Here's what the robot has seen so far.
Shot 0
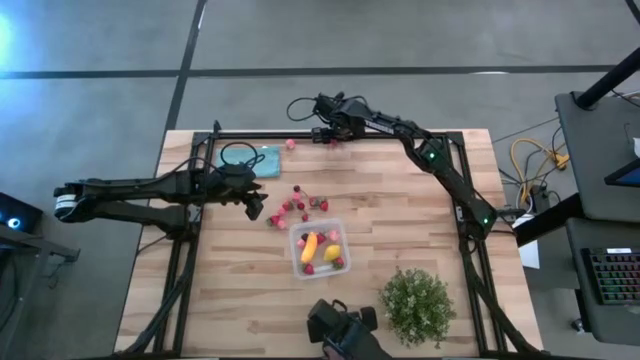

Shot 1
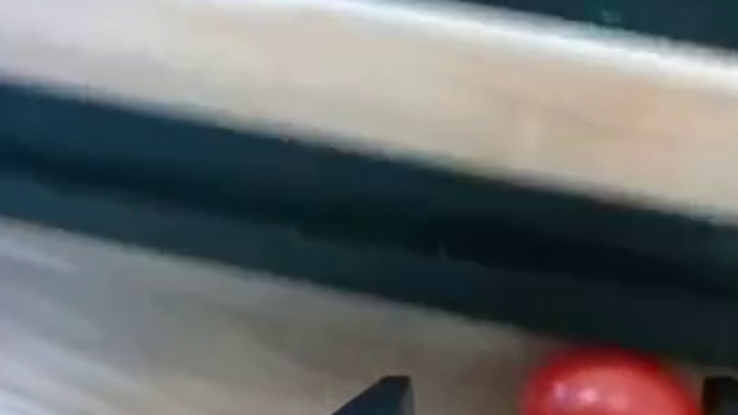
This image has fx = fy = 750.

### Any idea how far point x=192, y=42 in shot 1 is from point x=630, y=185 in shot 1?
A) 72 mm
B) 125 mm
A

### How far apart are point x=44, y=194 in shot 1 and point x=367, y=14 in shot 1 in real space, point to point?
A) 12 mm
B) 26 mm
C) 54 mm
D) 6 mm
C

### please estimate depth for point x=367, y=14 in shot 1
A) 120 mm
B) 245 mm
A

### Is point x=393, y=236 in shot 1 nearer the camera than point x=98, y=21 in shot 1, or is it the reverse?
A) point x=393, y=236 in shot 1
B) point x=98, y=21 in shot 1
A

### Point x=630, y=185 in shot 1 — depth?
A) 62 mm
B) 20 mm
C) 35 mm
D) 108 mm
D

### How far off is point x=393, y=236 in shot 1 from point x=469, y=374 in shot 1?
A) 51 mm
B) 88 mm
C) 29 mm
C

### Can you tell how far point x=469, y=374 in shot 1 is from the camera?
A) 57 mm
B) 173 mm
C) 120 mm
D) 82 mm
C

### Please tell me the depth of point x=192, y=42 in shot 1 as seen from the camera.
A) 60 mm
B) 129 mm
B

